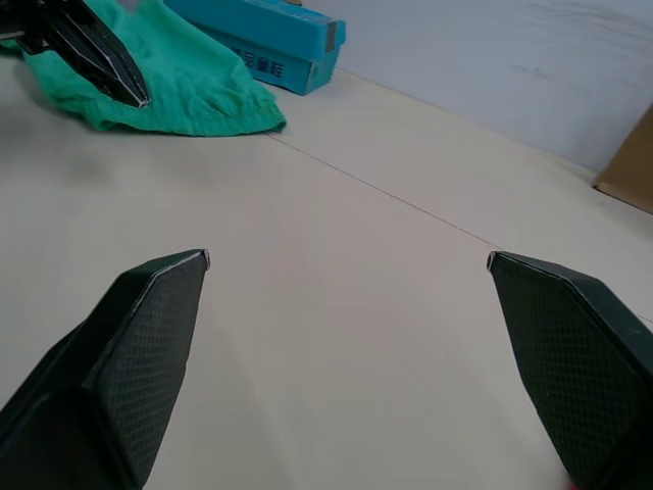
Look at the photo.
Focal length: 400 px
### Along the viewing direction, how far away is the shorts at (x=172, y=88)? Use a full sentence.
The z-distance from the camera to the shorts at (x=172, y=88) is 14.7 inches.

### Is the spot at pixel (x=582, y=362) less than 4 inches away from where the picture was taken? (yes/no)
Yes.

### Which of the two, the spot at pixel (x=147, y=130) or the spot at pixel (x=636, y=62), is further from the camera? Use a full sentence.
Depth comparison of the spot at pixel (x=147, y=130) and the spot at pixel (x=636, y=62): the farther is the spot at pixel (x=636, y=62).

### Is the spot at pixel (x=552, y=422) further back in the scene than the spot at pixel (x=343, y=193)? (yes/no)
No.

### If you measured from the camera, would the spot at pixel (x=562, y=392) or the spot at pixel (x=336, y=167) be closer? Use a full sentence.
In this photo, of the spot at pixel (x=562, y=392) and the spot at pixel (x=336, y=167), the one closer to the camera is the spot at pixel (x=562, y=392).

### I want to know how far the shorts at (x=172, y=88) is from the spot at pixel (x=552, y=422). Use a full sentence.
The actual distance between the shorts at (x=172, y=88) and the spot at pixel (x=552, y=422) is close to 15.5 inches.

